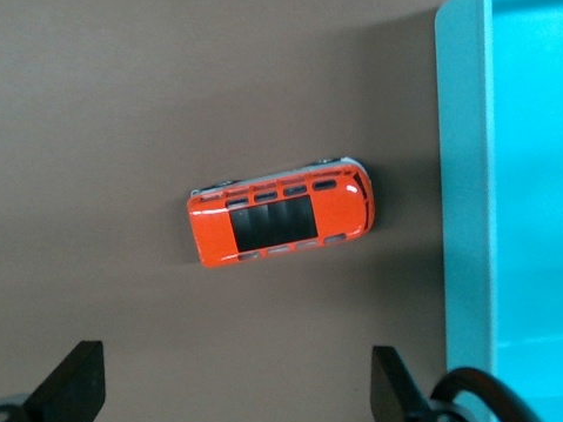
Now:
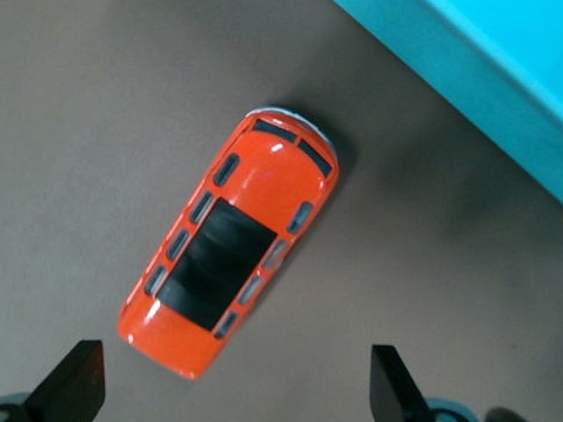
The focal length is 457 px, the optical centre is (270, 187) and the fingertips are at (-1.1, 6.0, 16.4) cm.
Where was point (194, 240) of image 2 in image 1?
[277, 202]
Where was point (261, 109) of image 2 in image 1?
[359, 165]
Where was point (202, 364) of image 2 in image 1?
[215, 262]
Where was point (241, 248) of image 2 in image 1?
[296, 228]
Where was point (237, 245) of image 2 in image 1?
[296, 225]
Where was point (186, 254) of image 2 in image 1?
[266, 205]
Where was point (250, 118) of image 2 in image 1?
[354, 167]
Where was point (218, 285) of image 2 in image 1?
[267, 234]
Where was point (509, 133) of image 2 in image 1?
[460, 287]
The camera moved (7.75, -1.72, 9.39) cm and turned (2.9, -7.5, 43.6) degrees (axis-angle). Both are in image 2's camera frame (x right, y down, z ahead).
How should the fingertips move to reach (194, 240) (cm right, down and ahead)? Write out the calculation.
In image 1: (277, 202)
Lens distortion: small
With the camera's turn undone = (277, 202) rotated by (-2.9, 7.5, -43.6) degrees = (349, 192)
Disparity in x = 349 - 194 = 155 px
Pixels from centre = 349 - 270 = 79 px
Depth = (focal length · move right - pixels from centre · move ahead) / disparity = (457 · 7.75 - 79 · 9.39) / 155 = (3541.75 - 741.81) / 155 = 2799.94 / 155 = 18.1 cm
Right of the camera = (x - centre x) · depth / focal length = (194 - 270) · 18.1 / 457 = -3.0 cm
Down from the camera = (y - centre y) · depth / focal length = (240 - 187) · 18.1 / 457 = 2.1 cm
Offset = (right, down, depth) - fingertips = (-3.0, 2.1, 18.1) - (-1.1, 6.0, 16.4) = (-1.9, -3.9, 1.7) cm
Between the fingers? no
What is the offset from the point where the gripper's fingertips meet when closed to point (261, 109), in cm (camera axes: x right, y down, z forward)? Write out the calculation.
In image 1: (359, 165)
Lens distortion: small
With the camera's turn undone = (359, 165) rotated by (-2.9, 7.5, -43.6) degrees = (384, 107)
Disparity in x = 384 - 261 = 123 px
Pixels from centre = 384 - 270 = 114 px
Depth = (focal length · move right - pixels from centre · move ahead) / disparity = (457 · 7.75 - 114 · 9.39) / 123 = (3541.75 - 1070.46) / 123 = 2471.29 / 123 = 20.1 cm
Right of the camera = (x - centre x) · depth / focal length = (261 - 270) · 20.1 / 457 = -0.4 cm
Down from the camera = (y - centre y) · depth / focal length = (109 - 187) · 20.1 / 457 = -3.4 cm
Offset = (right, down, depth) - fingertips = (-0.4, -3.4, 20.1) - (-1.1, 6.0, 16.4) = (0.7, -9.4, 3.7) cm
Between the fingers? no
